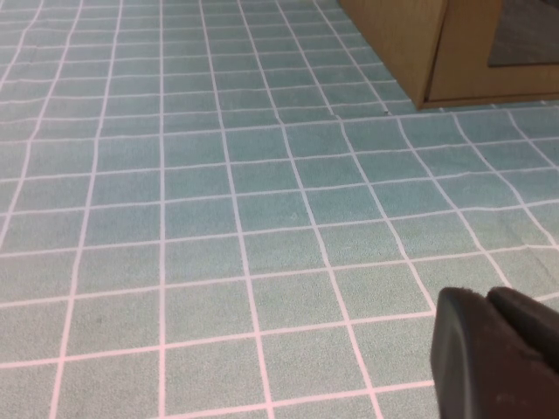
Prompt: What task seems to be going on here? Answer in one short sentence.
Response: No clear task is visible, as the gripper isn't holding anything and is just above a mostly empty surface.

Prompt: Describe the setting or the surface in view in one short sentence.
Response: It is a flat, mostly bare blue-green surface with pale lines across it.

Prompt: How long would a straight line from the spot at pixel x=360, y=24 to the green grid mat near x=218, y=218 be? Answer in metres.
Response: 0.348 m.

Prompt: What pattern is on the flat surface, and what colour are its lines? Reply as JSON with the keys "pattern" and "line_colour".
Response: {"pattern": "grid", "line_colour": "pale pink"}

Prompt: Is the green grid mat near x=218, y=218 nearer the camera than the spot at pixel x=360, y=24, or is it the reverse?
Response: The green grid mat near x=218, y=218.

